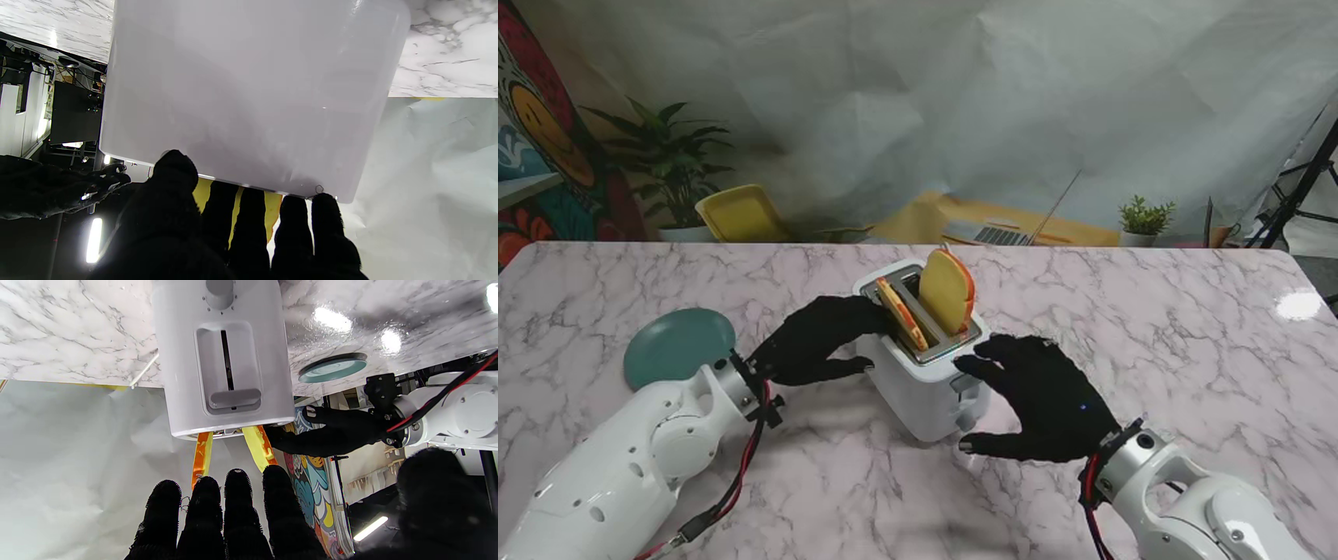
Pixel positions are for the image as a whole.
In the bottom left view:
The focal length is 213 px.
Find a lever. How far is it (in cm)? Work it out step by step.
Position in the image: (234, 398)
Edge pixels: (209, 401), (261, 395)
Span in the image = sqrt((261 - 209)^2 + (401 - 395)^2) = 52 px
Actual span ≈ 4.6 cm
Distance = focal length * actual span / span in the image = 213 * 4.6 / 52 = 18.8 cm
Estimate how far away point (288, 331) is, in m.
0.376
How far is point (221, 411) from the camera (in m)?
0.194
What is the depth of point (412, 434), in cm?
29.9
